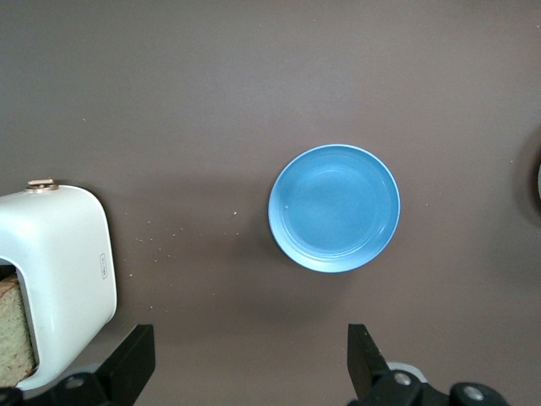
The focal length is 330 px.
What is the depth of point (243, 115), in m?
0.48
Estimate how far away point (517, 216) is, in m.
0.53
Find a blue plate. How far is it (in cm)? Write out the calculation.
Location: (334, 207)
Endpoints: (268, 208), (400, 208)
Apparent size = 400 − 268 = 132 px
True size ≈ 19.9 cm
Depth = focal length × true size / apparent size = 330 × 19.9 / 132 = 49.7 cm
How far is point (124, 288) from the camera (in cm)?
53.4
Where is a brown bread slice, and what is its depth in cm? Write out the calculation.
Location: (13, 334)
Endpoints: (17, 280), (17, 382)
Apparent size = 382 − 280 = 102 px
True size ≈ 11.7 cm
Depth = focal length × true size / apparent size = 330 × 11.7 / 102 = 37.9 cm
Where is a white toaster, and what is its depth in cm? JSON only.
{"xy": [63, 271], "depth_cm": 38.5}
